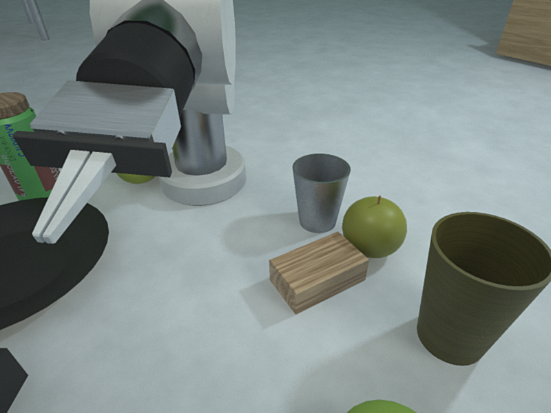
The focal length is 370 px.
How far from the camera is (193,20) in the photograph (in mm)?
290

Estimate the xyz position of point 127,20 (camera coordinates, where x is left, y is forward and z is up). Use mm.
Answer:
(106, 263, 133)

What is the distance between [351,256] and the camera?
37.8cm

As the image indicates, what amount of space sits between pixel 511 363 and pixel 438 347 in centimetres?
6.6

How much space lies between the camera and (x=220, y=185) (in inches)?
19.32

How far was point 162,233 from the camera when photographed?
459 millimetres

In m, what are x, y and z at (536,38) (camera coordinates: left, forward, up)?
(-0.677, 0.955, 0.437)

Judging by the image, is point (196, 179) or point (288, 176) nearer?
point (196, 179)

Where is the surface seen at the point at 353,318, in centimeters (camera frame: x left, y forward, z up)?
(-7.5, 35.5, -10.8)

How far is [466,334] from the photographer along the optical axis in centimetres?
28.3

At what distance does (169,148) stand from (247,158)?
36.7 cm

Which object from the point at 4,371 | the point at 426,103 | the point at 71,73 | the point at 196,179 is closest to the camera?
the point at 4,371

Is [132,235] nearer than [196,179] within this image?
Yes

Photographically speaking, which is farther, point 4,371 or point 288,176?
point 288,176

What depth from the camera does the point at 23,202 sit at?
0.482 metres

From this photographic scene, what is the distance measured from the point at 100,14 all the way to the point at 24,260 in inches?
11.37

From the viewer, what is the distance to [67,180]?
0.654 feet

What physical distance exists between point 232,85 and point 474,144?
17.05 inches

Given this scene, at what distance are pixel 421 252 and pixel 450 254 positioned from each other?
0.346 feet

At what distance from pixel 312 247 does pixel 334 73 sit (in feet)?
2.293

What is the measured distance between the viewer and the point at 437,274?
0.276m

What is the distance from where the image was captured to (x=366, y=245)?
0.387 m

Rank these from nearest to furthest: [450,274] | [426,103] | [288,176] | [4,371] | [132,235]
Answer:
[450,274] → [4,371] → [132,235] → [288,176] → [426,103]
